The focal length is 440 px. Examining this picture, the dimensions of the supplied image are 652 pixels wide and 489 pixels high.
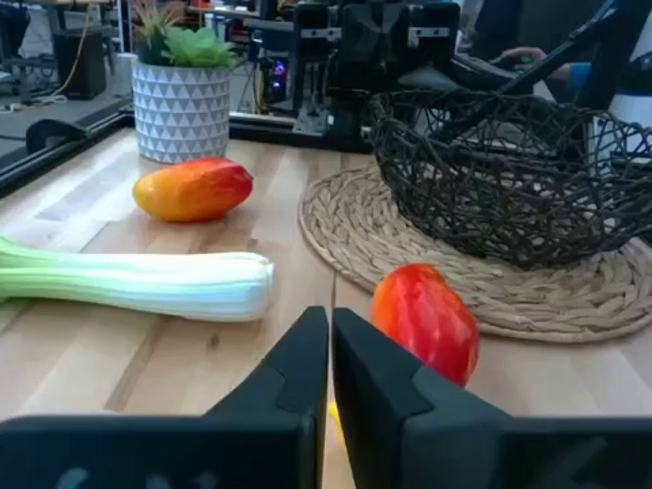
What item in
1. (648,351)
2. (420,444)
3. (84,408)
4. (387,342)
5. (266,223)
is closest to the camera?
(420,444)

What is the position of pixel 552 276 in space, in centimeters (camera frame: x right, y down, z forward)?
(20.3, 2.9, 41.3)

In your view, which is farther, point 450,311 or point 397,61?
point 397,61

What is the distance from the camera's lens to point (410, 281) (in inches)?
11.63

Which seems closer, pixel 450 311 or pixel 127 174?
pixel 450 311

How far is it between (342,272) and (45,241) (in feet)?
0.919

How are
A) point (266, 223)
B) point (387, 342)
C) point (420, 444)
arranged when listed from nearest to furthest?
point (420, 444), point (387, 342), point (266, 223)

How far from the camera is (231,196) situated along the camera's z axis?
1.479 feet

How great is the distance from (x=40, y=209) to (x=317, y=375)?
49.0 cm

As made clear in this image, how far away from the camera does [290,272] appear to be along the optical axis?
1.284ft

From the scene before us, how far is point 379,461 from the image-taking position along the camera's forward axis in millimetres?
68

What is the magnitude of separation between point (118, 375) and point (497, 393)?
9.31 inches

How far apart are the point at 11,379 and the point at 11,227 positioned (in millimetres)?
229

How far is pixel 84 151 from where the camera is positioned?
2.080 ft

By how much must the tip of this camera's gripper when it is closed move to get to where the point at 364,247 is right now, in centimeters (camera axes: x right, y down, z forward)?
(3.5, -1.7, 32.1)

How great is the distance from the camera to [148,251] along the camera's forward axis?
39.4cm

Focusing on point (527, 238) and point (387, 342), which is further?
point (527, 238)

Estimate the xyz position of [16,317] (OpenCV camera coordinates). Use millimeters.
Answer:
(-219, 52, 293)

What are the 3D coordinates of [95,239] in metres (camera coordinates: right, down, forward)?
(-0.222, -0.005, 0.406)

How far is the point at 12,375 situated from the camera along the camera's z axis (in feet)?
0.809

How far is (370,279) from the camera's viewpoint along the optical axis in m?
0.388

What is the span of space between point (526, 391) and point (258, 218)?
1.010ft

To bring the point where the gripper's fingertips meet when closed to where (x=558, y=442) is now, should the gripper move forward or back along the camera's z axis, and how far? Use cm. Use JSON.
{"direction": "back", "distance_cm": 7.3}

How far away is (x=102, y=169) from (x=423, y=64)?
1.440ft

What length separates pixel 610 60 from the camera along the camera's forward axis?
0.658 metres

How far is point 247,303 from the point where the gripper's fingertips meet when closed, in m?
0.188

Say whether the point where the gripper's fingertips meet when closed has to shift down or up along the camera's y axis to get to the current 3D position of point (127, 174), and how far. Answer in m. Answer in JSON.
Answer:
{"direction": "up", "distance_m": 0.113}
